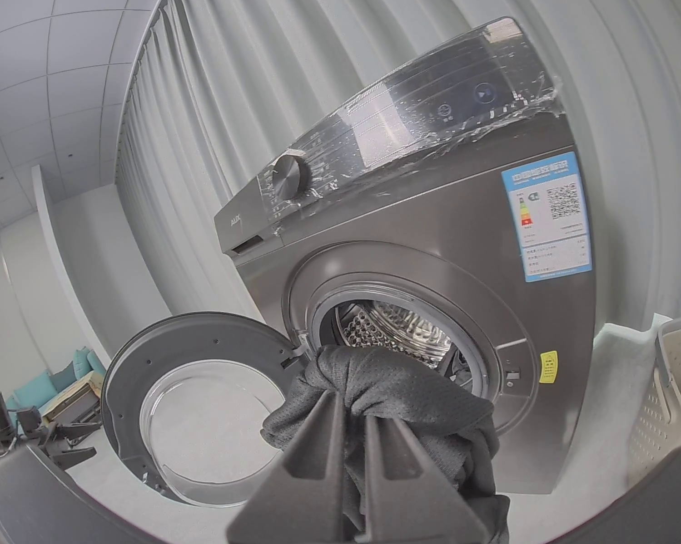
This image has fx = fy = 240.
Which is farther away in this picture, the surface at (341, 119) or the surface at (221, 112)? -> The surface at (221, 112)
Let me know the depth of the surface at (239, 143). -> Around 1029 mm
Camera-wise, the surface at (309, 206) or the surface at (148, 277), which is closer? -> The surface at (309, 206)
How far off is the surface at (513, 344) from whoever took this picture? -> Around 235 mm
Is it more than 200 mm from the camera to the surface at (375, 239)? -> Yes
